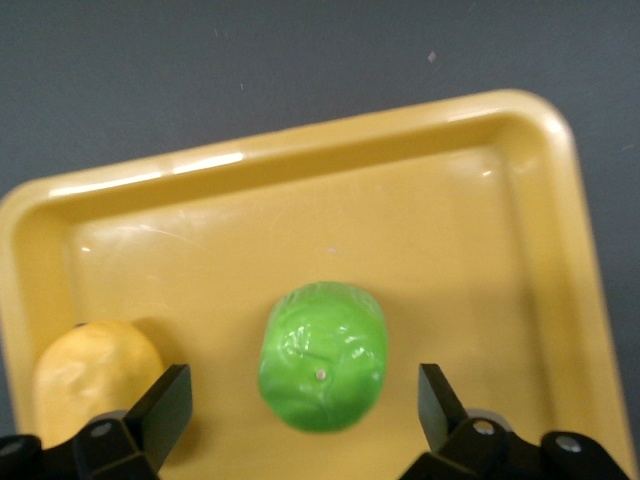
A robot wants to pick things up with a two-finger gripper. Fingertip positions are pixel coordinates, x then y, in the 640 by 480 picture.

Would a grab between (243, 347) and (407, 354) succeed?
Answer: Yes

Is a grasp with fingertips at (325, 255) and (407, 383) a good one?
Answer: No

